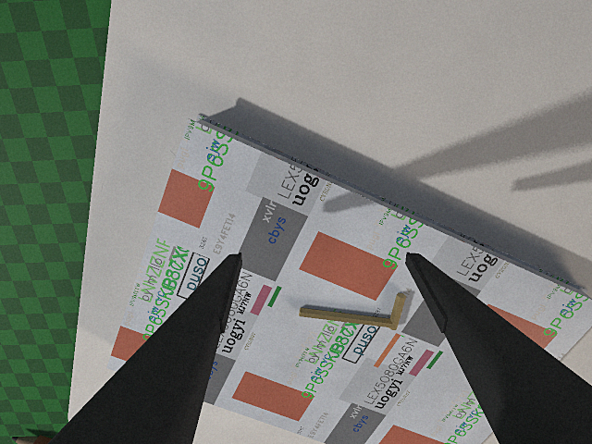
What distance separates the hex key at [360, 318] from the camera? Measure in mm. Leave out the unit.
181
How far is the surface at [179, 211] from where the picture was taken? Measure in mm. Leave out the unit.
167
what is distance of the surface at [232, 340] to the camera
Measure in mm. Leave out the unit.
193
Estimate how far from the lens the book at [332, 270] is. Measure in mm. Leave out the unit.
176
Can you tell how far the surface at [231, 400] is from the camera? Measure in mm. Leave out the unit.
209
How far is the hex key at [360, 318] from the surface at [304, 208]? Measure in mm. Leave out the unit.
62
